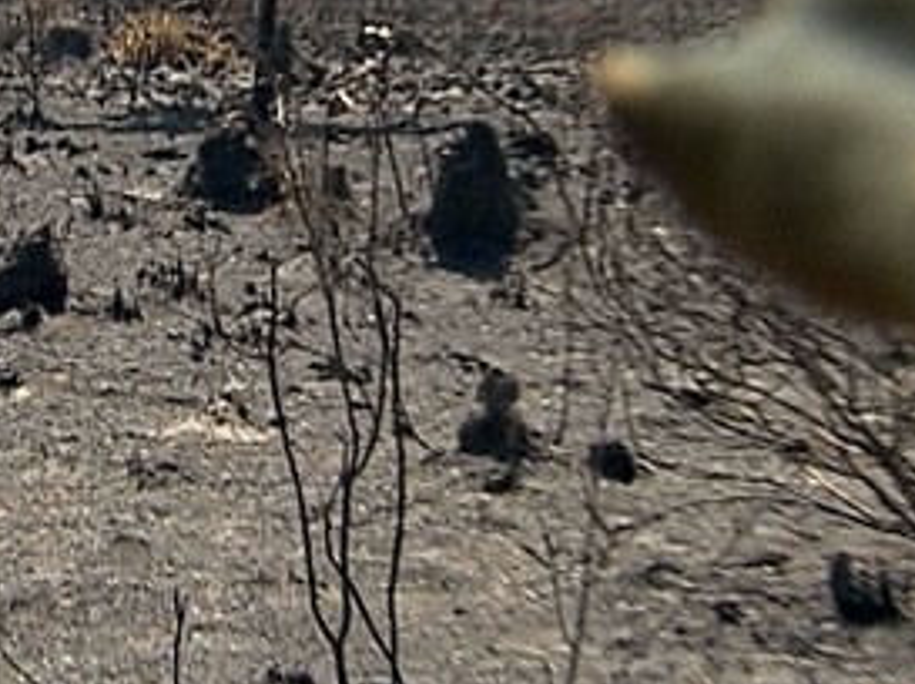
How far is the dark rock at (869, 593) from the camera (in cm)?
658.2
